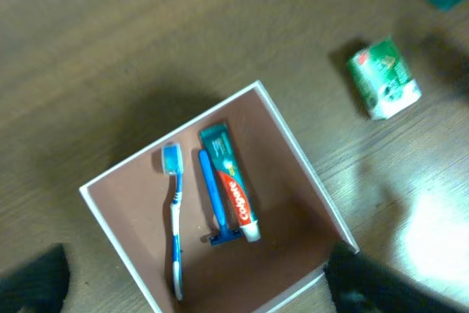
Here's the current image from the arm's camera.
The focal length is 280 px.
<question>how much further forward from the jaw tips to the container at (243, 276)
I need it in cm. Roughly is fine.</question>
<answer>18 cm from the fingertips.</answer>
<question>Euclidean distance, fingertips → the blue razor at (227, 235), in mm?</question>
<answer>Around 257 mm to the blue razor at (227, 235).</answer>
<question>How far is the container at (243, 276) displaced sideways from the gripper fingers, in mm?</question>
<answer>That's 54 mm to the right.</answer>
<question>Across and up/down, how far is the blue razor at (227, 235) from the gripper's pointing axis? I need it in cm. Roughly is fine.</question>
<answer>You'd move 3 cm to the right and 16 cm down.</answer>
